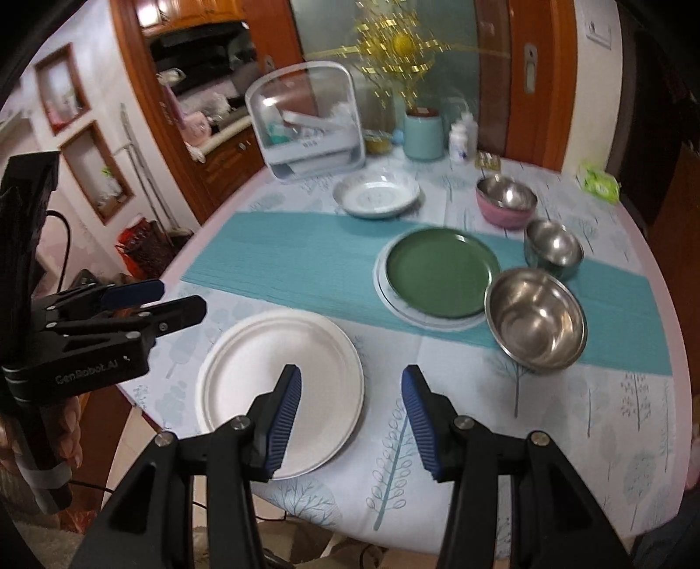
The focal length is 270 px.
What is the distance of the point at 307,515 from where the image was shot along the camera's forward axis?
0.223 meters

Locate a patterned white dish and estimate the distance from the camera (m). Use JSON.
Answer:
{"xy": [376, 199], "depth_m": 0.533}

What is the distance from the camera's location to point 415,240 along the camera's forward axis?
425mm

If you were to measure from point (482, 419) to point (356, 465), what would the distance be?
152mm

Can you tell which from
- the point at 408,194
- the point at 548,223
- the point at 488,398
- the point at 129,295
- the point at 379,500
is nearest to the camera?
the point at 129,295

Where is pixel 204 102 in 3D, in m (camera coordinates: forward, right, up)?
(1.171, -0.941, 1.281)

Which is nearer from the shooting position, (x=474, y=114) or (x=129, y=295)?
(x=129, y=295)

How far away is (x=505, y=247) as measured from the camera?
0.406 m

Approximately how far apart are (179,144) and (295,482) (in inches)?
57.05

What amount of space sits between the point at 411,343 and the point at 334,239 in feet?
0.805

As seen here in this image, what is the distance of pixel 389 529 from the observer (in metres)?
0.203

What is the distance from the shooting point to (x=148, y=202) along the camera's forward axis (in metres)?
1.155

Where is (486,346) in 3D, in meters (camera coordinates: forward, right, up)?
(0.311, 0.175, -0.058)

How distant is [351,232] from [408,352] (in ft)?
0.848

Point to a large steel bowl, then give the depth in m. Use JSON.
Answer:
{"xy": [536, 326], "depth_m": 0.309}

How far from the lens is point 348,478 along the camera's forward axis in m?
0.245

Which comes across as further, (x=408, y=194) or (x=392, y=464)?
(x=408, y=194)

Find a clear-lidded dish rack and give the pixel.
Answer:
[306, 127]

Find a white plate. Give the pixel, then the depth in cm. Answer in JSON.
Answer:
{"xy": [321, 387], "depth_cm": 31.6}

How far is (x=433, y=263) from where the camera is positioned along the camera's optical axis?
399mm

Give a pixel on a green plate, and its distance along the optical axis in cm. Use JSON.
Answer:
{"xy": [442, 273], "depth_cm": 38.6}

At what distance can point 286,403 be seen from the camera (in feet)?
0.301

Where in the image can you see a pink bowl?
[505,201]
